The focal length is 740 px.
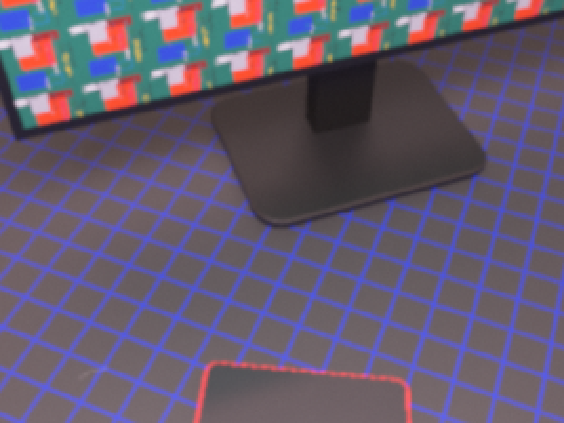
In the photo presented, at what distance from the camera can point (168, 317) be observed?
0.56 meters

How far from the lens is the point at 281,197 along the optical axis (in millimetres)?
632

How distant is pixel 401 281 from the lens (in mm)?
588

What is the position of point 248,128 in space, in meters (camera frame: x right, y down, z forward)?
(-0.031, -0.077, 0.689)

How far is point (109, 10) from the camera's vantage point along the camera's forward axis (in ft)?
1.67

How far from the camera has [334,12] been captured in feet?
1.89

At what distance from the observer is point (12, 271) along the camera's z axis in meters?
0.59

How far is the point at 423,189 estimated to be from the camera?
0.65 meters

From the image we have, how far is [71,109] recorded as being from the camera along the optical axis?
55.6 centimetres

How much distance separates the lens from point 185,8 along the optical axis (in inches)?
20.78
